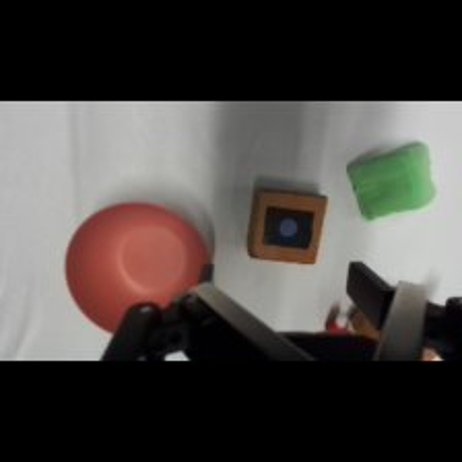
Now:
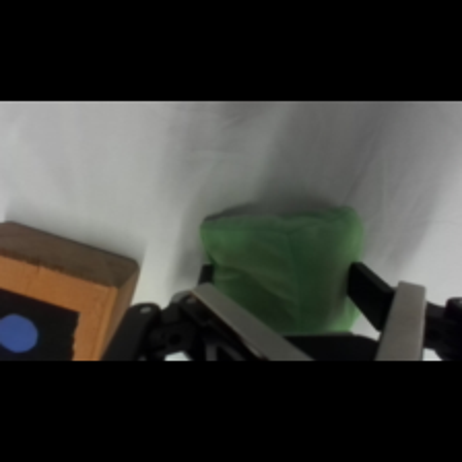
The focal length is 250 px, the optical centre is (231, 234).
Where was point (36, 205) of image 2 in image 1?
[268, 176]
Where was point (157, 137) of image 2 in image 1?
[321, 131]
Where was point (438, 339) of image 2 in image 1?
on the gripper
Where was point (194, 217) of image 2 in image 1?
[342, 165]
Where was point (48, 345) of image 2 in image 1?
[301, 230]
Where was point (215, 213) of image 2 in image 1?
[351, 161]
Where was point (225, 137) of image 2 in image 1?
[352, 124]
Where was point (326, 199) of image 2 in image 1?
[404, 142]
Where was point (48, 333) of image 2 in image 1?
[301, 224]
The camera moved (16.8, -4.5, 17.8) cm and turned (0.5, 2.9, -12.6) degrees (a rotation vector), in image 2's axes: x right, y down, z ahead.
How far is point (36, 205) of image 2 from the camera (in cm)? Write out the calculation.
Match in image 1: (268, 176)
Lens distortion: small
With the camera's turn undone = (268, 176) rotated by (-0.5, -2.9, 12.6) degrees = (267, 187)
Parallax in x = 267 - 36 = 231 px
Pixels from centre = 267 - 231 = 36 px
Depth = (focal length * move right - pixels from centre * move ahead) / parallax = (250 * 16.8 - 36 * 17.8) / 231 = (4200 - 640.8) / 231 = 3559.2 / 231 = 15.4 cm
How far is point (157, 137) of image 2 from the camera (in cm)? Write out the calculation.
Match in image 1: (321, 131)
Lens distortion: small
With the camera's turn undone = (321, 131) rotated by (-0.5, -2.9, 12.6) degrees = (326, 156)
Parallax in x = 326 - 157 = 169 px
Pixels from centre = 326 - 231 = 95 px
Depth = (focal length * move right - pixels from centre * move ahead) / parallax = (250 * 16.8 - 95 * 17.8) / 169 = (4200 - 1691) / 169 = 2509 / 169 = 14.8 cm
